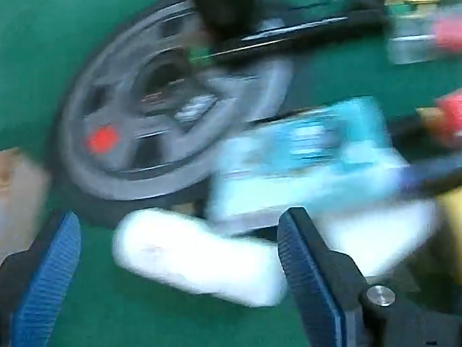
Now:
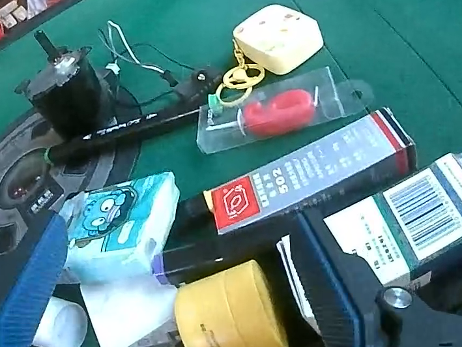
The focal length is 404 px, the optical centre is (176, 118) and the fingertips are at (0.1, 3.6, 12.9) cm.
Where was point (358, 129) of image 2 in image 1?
out of view
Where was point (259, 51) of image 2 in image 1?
out of view
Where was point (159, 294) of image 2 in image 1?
[402, 209]
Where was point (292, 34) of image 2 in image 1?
out of view
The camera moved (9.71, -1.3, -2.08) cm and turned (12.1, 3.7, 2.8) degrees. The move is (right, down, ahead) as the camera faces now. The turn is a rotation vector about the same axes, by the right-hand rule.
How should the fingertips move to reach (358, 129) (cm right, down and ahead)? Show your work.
Match in image 1: out of view, so can't triangulate
Depth by eye ~ 16.3 cm
Right of the camera ~ 7.9 cm
Down from the camera ~ 0.5 cm
Offset = (right, down, depth) - fingertips = (7.9, 0.5, 16.3) - (0.1, 3.6, 12.9) = (7.8, -3.1, 3.4) cm
Would the fingertips close on that exact spot? no
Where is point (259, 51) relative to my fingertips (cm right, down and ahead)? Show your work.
Match in image 1: out of view, so can't triangulate
Depth by eye ~ 26.1 cm
Right of the camera ~ 5.5 cm
Down from the camera ~ -4.4 cm
Offset = (right, down, depth) - fingertips = (5.5, -4.4, 26.1) - (0.1, 3.6, 12.9) = (5.4, -8.0, 13.2) cm
Would the fingertips close on that exact spot? no
